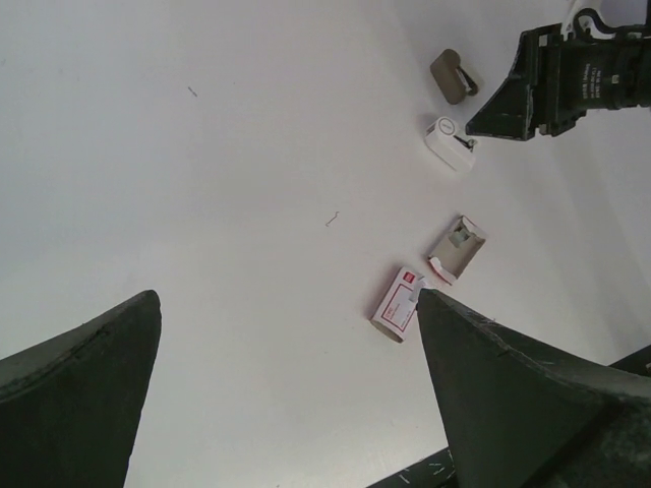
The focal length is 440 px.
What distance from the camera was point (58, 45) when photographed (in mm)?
390

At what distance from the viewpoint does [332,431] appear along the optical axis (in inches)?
15.22

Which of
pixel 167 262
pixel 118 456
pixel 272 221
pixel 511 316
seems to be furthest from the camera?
pixel 511 316

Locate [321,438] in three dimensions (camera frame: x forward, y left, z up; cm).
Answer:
(38.1, 0.4, -17.0)

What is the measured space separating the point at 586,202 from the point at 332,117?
0.367 m

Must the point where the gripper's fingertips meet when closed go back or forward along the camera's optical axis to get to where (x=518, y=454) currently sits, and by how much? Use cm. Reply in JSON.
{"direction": "back", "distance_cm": 6.2}

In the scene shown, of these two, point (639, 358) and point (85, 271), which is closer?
point (85, 271)

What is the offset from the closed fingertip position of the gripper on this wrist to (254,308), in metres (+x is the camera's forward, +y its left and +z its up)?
(0.242, 0.052, -0.039)

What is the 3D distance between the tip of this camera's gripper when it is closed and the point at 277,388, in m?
0.256

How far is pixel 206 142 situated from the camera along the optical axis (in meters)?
0.419

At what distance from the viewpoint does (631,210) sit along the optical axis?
63.1 cm

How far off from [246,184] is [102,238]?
139 mm

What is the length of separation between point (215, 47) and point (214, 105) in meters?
0.070

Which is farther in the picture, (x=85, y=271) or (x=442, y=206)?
(x=442, y=206)

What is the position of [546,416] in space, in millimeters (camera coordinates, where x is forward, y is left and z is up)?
(77, -38, -30)

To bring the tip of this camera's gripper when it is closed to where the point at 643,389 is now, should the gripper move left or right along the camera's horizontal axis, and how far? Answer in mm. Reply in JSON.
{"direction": "right", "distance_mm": 59}

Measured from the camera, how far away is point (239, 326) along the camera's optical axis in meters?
0.381

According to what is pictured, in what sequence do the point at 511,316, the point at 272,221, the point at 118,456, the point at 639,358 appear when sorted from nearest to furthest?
the point at 118,456
the point at 272,221
the point at 511,316
the point at 639,358

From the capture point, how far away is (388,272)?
45.4 cm

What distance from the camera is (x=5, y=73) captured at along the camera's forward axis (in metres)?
0.364

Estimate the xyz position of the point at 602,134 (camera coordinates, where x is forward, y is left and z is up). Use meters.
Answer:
(0.658, -0.398, 0.158)

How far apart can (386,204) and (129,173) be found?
259 millimetres

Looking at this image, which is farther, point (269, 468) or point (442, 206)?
point (442, 206)

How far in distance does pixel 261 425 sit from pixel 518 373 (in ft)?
1.050

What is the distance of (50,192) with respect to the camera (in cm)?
35.1

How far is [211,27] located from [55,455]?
0.470 metres

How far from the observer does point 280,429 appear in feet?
1.213
